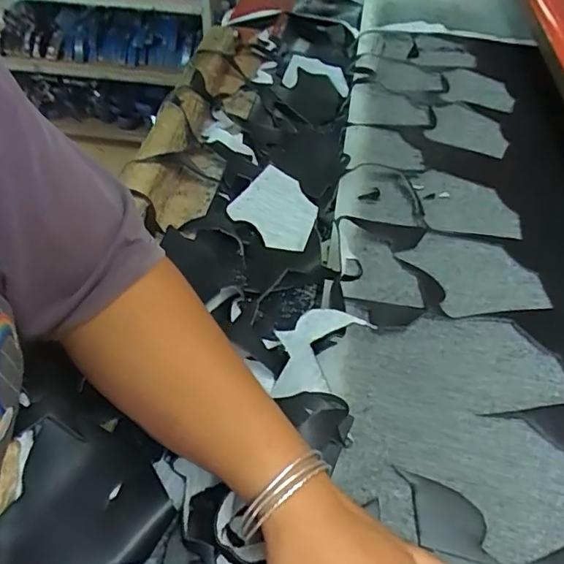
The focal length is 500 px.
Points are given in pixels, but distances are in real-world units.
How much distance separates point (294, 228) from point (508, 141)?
0.978ft

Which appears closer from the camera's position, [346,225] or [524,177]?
[346,225]

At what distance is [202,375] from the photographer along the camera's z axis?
30.5 cm

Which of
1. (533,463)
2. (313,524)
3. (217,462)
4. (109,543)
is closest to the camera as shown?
(313,524)

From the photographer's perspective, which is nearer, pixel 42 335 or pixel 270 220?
pixel 42 335

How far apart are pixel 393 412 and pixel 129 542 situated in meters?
0.207

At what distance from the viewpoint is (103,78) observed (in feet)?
6.163

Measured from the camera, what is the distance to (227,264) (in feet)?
1.713

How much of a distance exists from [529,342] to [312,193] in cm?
28.3

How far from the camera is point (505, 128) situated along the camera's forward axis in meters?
0.654

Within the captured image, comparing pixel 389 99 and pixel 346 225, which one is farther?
pixel 389 99

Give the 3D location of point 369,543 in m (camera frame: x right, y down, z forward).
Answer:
(0.047, 0.140, 0.269)

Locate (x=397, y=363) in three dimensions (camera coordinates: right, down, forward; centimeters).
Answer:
(9.7, 6.8, 42.2)

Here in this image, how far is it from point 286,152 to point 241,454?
1.430 feet

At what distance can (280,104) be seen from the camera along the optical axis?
28.04 inches

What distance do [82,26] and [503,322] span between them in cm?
184.9

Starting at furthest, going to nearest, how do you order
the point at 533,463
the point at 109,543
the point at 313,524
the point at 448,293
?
1. the point at 448,293
2. the point at 533,463
3. the point at 109,543
4. the point at 313,524

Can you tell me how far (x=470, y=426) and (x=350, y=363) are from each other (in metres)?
0.103

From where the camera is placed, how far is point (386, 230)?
1.683ft

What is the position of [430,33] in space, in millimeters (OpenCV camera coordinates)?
(232, -386, 787)

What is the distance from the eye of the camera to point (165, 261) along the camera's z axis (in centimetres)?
34.9

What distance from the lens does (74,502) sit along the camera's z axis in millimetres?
341

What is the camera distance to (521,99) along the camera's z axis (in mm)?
691
